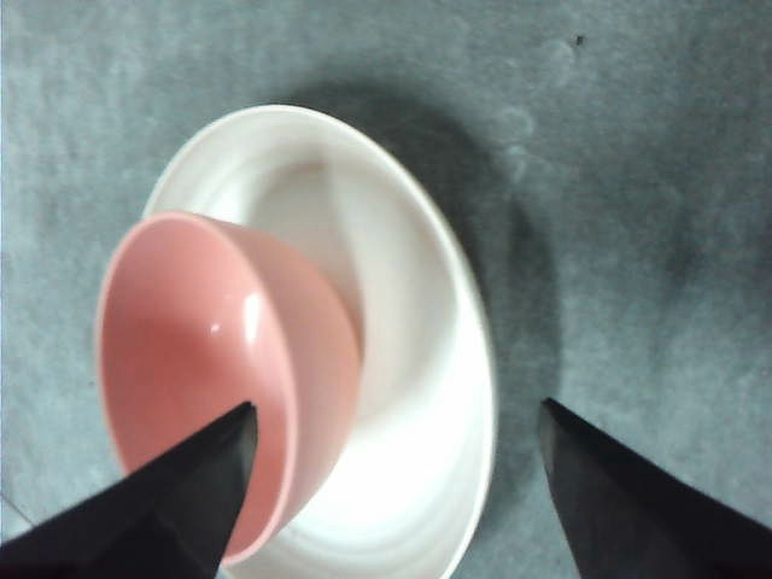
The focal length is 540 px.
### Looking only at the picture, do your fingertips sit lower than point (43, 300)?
Yes.

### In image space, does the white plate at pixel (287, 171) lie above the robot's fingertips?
Yes.

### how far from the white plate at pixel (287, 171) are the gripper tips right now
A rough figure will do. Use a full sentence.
The straight-line distance between the gripper tips and the white plate at pixel (287, 171) is 6 in.

